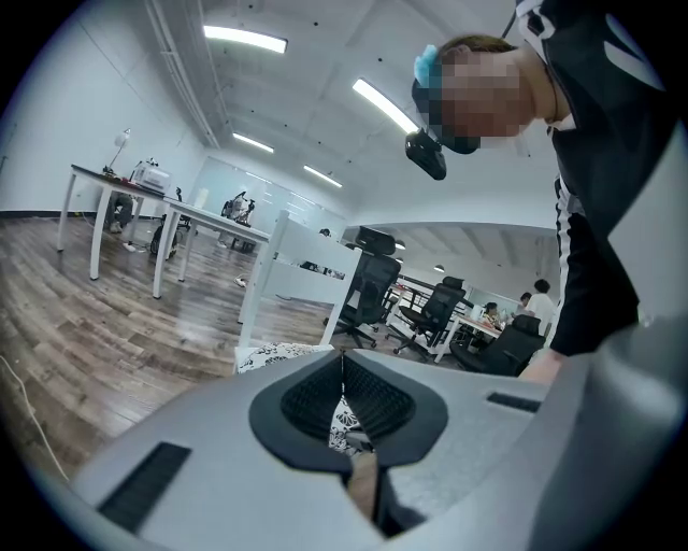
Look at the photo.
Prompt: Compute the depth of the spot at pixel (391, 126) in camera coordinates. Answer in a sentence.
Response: The z-distance from the camera to the spot at pixel (391, 126) is 2.52 meters.

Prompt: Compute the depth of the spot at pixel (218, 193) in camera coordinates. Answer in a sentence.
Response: The z-distance from the camera to the spot at pixel (218, 193) is 3.81 meters.

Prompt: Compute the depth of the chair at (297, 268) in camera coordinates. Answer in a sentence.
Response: The z-distance from the camera to the chair at (297, 268) is 0.51 meters.

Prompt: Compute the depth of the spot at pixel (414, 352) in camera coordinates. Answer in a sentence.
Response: The z-distance from the camera to the spot at pixel (414, 352) is 1.93 meters.

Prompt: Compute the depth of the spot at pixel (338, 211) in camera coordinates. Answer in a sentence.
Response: The z-distance from the camera to the spot at pixel (338, 211) is 5.75 meters.

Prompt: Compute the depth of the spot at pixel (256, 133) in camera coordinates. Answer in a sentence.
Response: The z-distance from the camera to the spot at pixel (256, 133) is 3.63 meters.

